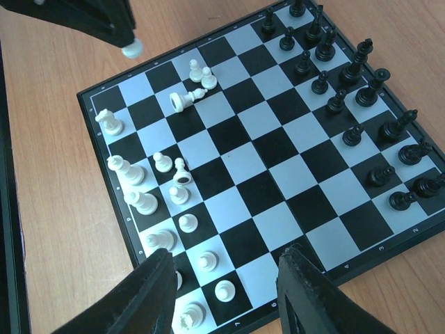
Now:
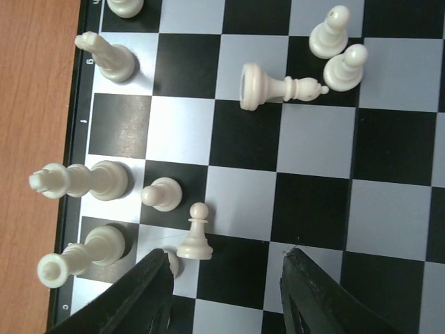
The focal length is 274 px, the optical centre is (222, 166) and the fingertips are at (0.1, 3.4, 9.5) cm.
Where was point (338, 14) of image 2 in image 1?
[193, 62]
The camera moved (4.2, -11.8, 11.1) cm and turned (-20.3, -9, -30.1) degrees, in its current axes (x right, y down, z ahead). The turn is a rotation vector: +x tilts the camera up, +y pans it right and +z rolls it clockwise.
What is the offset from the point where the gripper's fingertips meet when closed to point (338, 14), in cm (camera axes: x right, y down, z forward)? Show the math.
Match in image 1: (193, 62)
Lens distortion: small
Corrected for the turn = (193, 62) rotated by (20.3, 9, 30.1) degrees = (333, -59)
Disparity in y = -59 - 14 = -73 px
Pixels from centre = -59 - 166 = -225 px
Depth = (focal length × move down - pixels from centre × move ahead) / disparity = (274 × (-11.8) - (-225) × 11.1) / (-73) = (-3233.2 - (-2497.5)) / (-73) = -735.7 / (-73) = 10.1 cm
Right of the camera = (x - centre x) × depth / focal length = (338 - 222) × 10.1 / 274 = 4.3 cm
Down from the camera = (y - centre y) × depth / focal length = (14 - 166) × 10.1 / 274 = -5.6 cm
From the fingertips = (right, down, depth) - fingertips = (4.3, -5.6, 10.1) - (0.1, 3.4, 9.5) = (4.2, -9.0, 0.6) cm
Would the fingertips close on that exact spot? no
